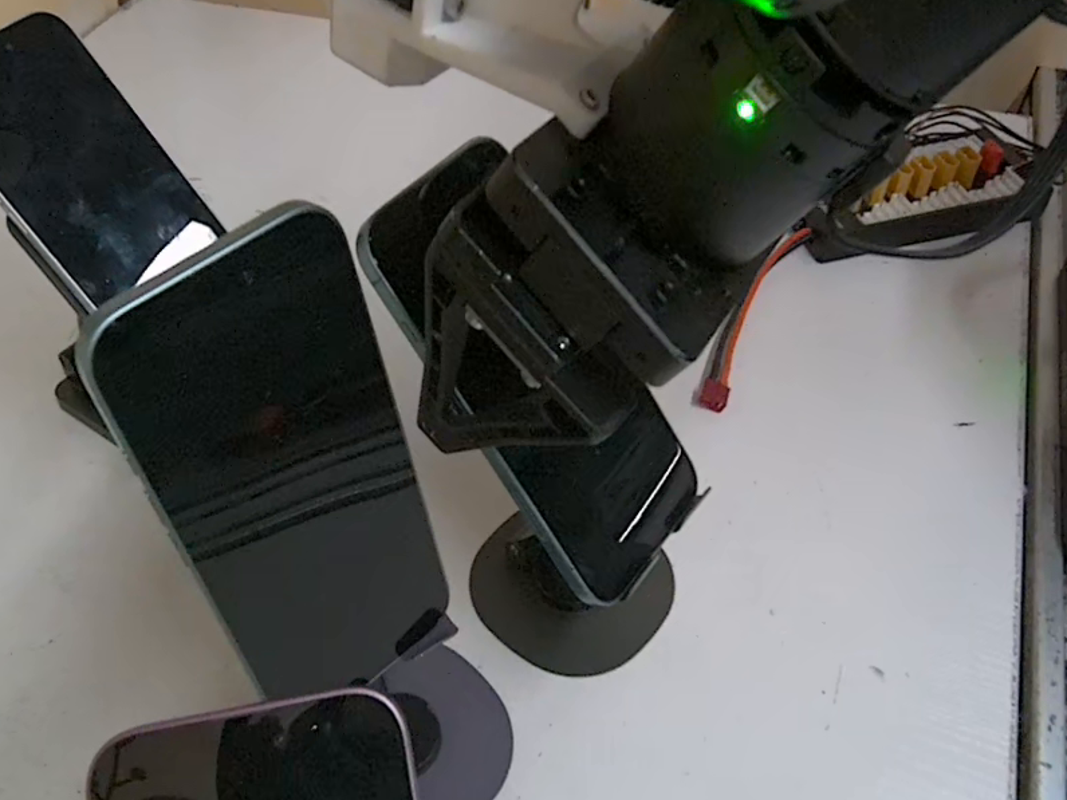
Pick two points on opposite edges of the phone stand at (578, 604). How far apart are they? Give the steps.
True size ≈ 8.0 cm
Edges: (469, 578), (661, 625)
Apparent size = √((661 − 469)² + (625 − 578)²) = 198 px
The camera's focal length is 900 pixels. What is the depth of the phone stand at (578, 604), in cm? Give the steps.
Depth = focal length × true size / apparent size = 900 × 8.0 / 198 = 36.4 cm
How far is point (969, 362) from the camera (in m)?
0.445
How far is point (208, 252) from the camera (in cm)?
20.4
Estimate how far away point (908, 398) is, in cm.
43.3
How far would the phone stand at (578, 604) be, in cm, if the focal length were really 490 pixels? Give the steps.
Depth = focal length × true size / apparent size = 490 × 8.0 / 198 = 19.8 cm
